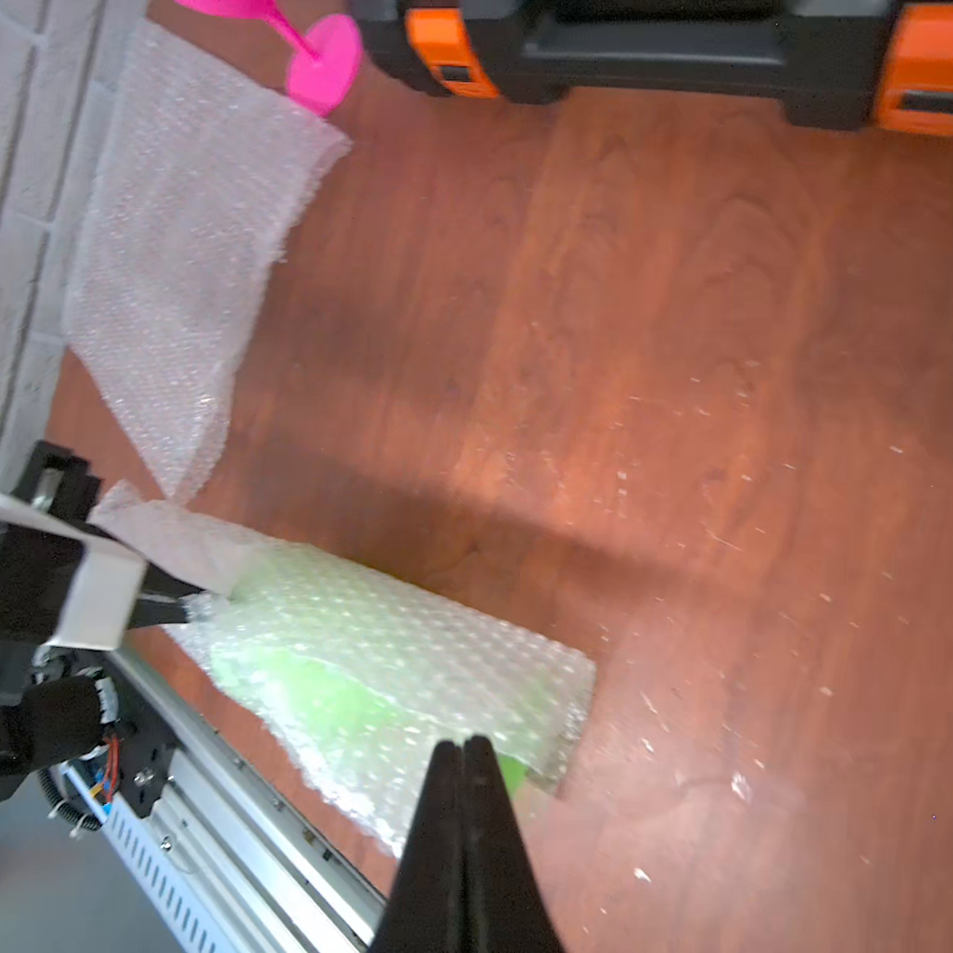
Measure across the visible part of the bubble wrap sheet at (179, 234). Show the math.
Actual size ≈ 29.6 cm
Edges: (109, 406), (245, 77)
Apparent size = sqrt((245 - 109)^2 + (406 - 77)^2) = 356 px
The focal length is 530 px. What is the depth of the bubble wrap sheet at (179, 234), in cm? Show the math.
Depth = focal length * actual size / apparent size = 530 * 29.6 / 356 = 44.1 cm
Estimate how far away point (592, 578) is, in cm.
27.4
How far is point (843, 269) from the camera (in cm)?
23.0
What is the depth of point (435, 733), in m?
0.227
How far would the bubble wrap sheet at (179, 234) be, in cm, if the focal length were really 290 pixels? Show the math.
Depth = focal length * actual size / apparent size = 290 * 29.6 / 356 = 24.1 cm
